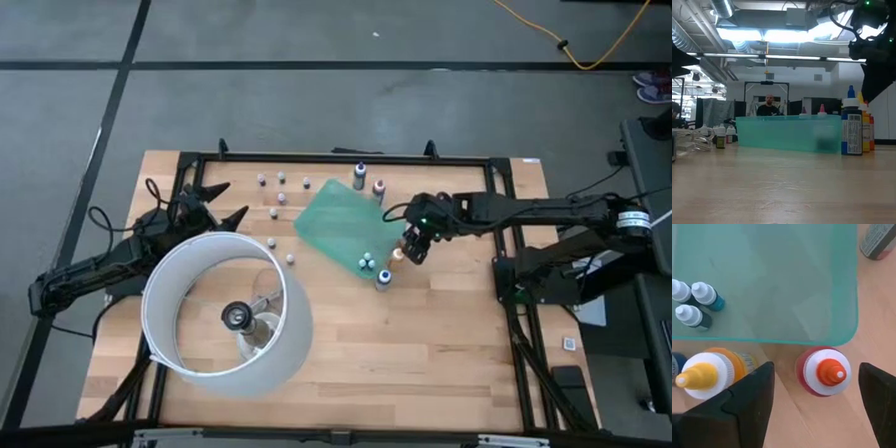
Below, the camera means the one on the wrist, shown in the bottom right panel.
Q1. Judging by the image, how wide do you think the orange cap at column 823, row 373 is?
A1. Roughly 1.5 cm.

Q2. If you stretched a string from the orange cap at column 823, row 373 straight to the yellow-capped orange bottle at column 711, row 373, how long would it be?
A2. Roughly 6.1 cm.

